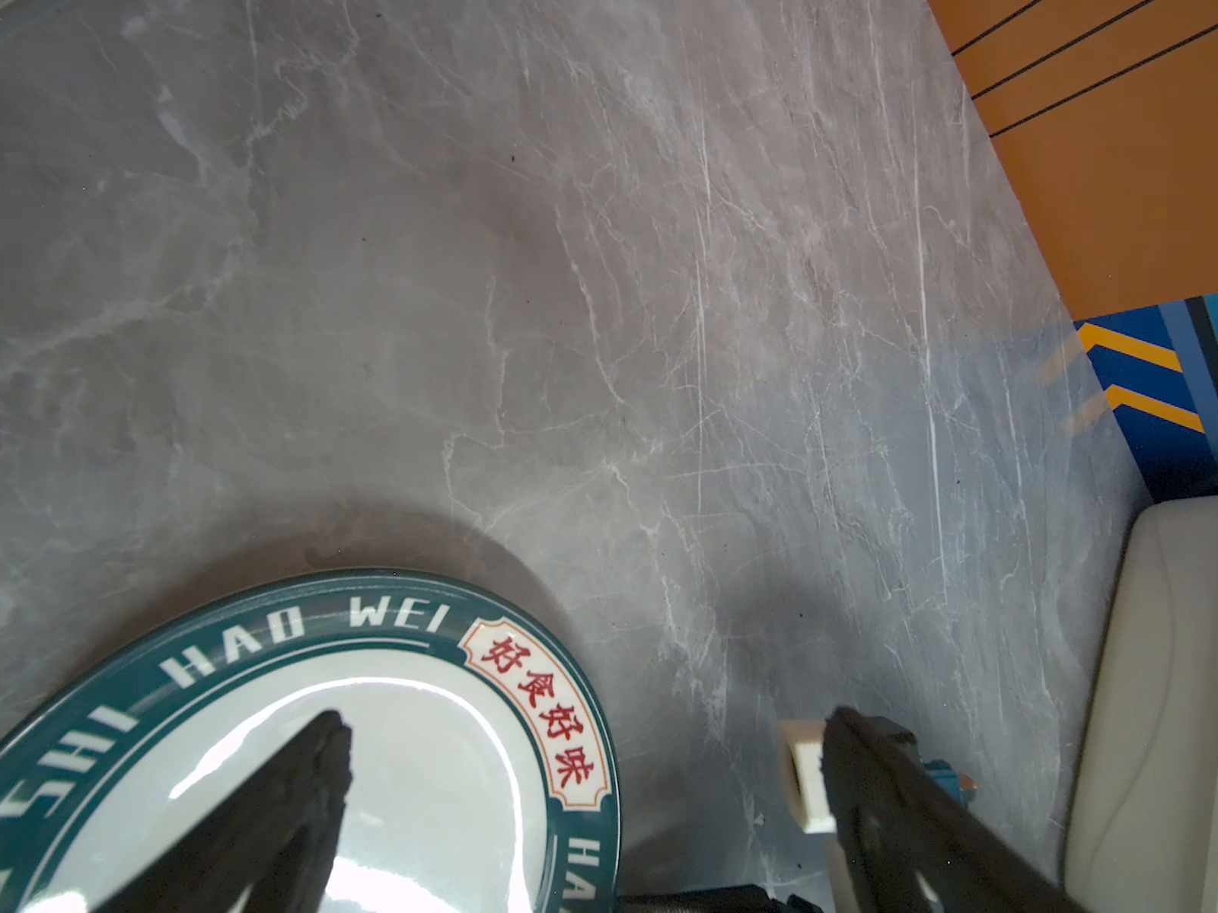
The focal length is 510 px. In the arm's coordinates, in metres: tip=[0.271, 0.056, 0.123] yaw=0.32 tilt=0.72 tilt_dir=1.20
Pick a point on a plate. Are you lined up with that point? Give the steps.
Plate: at (482, 819)
Spot straight below the gripper: (449, 624)
Error right in the picture ≈ 0.017 m
Error up in the picture ≈ -0.073 m
Picture right, in the arm's axes = (cos(yaw), sin(yaw)) = (cos(0.32), sin(0.32)) = (0.949, 0.315)
Picture up, in the arm's axes = (-sin(yaw), cos(yaw)) = (-0.315, 0.949)
Move = error right · picture right + error up · picture up = 0.017 · (0.949, 0.315) + (-0.073) · (-0.315, 0.949) = (0.039, -0.064) m
Target = tip + move = (0.271, 0.056) + (0.039, -0.064) = (0.310, -0.008) m
Length of the move = √(0.039² + (-0.064)²) = 0.075 m
Lined up (within 0.02 m)? 0.075 ≥ 0.02, so no
